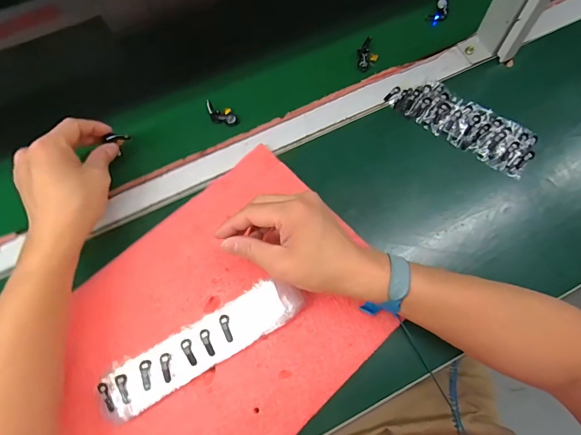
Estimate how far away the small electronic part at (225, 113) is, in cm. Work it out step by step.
Opposite edges: (207, 109), (239, 122)
Actual span ≈ 4.7 cm
Apparent span = √((239 − 207)² + (122 − 109)²) = 35 px
Focal length ≈ 350 px
Depth = focal length × actual span / apparent span = 350 × 4.7 / 35 = 47.0 cm
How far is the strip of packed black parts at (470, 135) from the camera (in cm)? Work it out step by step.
Opposite edges: (394, 88), (531, 159)
Actual span ≈ 20.0 cm
Apparent span = √((531 − 394)² + (159 − 88)²) = 154 px
Depth = focal length × actual span / apparent span = 350 × 20.0 / 154 = 45.5 cm
